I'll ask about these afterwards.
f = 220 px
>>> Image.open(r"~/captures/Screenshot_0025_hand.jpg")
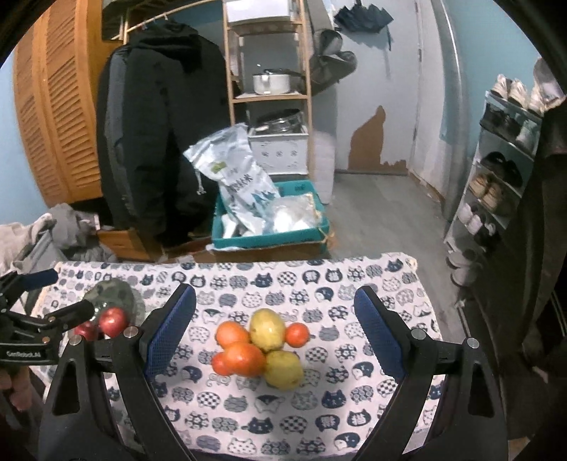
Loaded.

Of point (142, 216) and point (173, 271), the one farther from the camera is point (142, 216).
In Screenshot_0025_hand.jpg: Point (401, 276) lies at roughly 42 centimeters from the camera.
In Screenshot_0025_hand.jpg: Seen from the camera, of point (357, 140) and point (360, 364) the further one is point (357, 140).
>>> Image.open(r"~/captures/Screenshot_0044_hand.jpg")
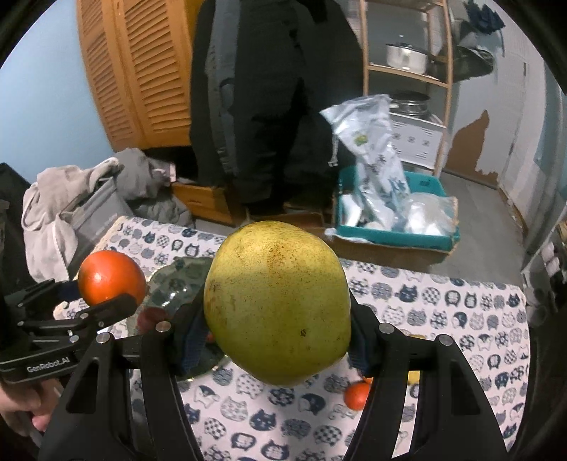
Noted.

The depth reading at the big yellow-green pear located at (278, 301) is 7 centimeters.
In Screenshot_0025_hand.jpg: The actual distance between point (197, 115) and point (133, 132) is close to 22 centimeters.
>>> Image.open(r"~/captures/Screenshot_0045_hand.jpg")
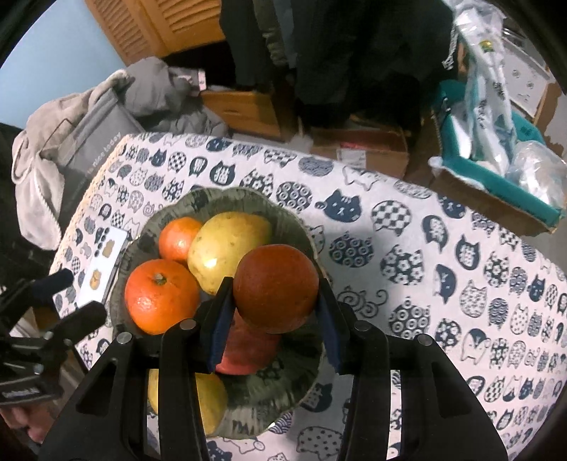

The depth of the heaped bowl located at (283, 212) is 18 centimeters.
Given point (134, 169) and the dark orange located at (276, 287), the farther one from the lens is point (134, 169).
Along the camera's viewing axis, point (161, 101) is 54 centimeters out.
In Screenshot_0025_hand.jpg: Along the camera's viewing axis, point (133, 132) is 53 centimeters out.
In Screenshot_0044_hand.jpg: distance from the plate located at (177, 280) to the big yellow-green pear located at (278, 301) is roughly 42 centimeters
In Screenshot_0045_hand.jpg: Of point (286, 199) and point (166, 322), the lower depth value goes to point (166, 322).
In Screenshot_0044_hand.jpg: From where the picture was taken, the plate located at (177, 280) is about 42 centimeters away.
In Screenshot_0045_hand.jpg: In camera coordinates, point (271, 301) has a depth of 9 centimeters.
